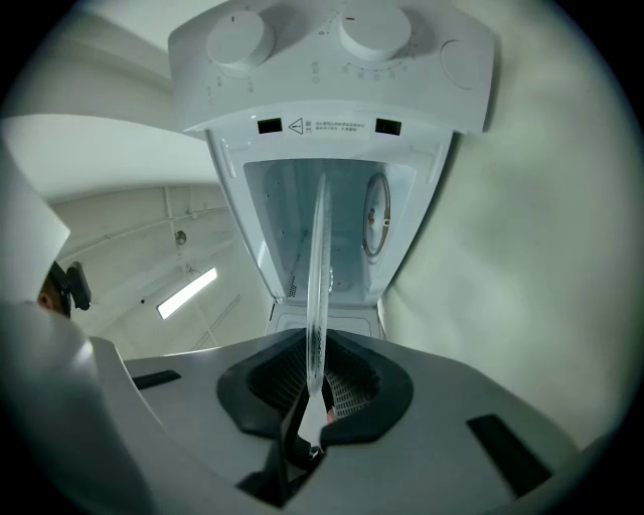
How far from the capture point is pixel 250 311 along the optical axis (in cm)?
401.6

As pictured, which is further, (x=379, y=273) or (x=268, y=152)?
(x=379, y=273)

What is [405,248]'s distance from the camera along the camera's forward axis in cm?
22.1

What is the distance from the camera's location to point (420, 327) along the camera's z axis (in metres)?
0.19

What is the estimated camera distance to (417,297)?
0.21 metres

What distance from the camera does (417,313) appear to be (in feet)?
0.67

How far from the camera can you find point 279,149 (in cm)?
12.7

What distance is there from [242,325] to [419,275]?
5277 mm

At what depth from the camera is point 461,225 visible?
0.13 meters

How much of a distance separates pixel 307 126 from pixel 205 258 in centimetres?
324.1

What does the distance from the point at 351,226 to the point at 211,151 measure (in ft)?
1.31

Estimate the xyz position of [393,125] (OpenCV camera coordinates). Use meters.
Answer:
(0.063, -0.118, 0.103)

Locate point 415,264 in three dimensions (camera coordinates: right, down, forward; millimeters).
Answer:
(148, 12, 224)

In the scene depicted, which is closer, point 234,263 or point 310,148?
point 310,148

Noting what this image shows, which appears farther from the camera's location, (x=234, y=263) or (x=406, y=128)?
(x=234, y=263)

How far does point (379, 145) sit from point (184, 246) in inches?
111.10

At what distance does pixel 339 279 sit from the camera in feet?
1.22
